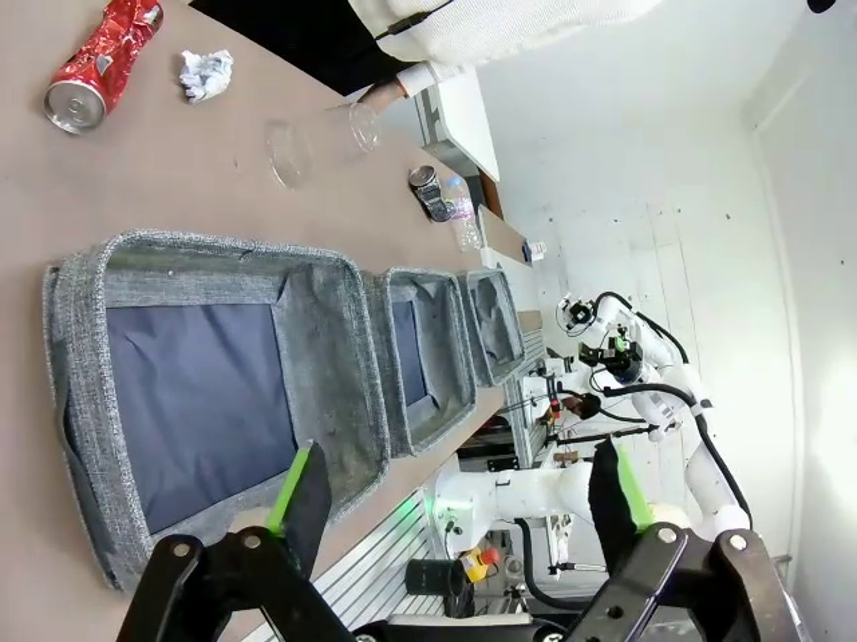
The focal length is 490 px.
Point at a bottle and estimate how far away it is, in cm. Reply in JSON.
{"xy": [472, 237], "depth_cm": 108.0}
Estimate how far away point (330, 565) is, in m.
0.471
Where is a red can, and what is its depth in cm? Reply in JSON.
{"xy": [85, 90], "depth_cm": 22.9}
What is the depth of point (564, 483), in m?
0.947
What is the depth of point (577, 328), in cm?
205.4
